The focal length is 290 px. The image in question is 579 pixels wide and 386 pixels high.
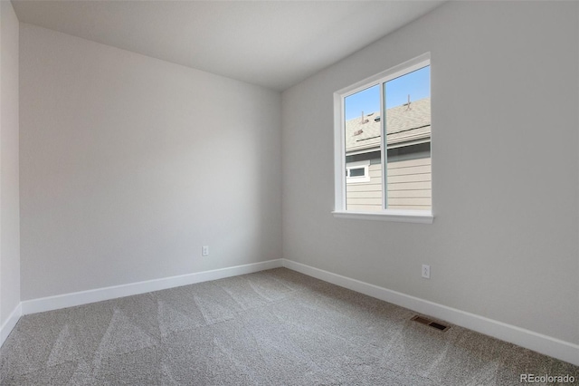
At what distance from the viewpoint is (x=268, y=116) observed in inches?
165

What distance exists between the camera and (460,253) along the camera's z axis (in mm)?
2252

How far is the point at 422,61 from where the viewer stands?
2570mm

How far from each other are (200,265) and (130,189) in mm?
1198

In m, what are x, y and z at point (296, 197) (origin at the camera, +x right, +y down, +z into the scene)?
(0.10, 0.07, 4.03)

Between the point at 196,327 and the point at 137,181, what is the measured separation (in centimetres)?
172

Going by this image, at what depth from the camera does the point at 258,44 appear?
9.72ft

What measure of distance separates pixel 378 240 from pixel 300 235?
1309 mm

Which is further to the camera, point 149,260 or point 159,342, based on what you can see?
point 149,260

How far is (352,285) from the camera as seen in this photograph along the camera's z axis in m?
3.15

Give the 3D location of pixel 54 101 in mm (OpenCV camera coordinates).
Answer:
(-2210, -865, 2688)

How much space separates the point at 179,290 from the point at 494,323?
2927 mm

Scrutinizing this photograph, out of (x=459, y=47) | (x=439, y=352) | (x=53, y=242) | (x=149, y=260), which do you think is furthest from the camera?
(x=149, y=260)

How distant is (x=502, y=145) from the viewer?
2016mm

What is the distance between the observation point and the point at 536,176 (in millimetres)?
1858

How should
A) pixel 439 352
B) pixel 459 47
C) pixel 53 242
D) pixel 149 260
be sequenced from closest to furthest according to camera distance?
pixel 439 352
pixel 459 47
pixel 53 242
pixel 149 260

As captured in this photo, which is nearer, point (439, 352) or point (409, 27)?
point (439, 352)

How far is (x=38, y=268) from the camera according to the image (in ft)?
8.50

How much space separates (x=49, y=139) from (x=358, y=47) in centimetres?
316

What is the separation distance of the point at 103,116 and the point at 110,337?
2.11m

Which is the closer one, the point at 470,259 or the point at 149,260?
the point at 470,259

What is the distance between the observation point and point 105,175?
2.93 metres

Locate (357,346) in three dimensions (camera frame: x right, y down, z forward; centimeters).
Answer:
(47, 106, 196)
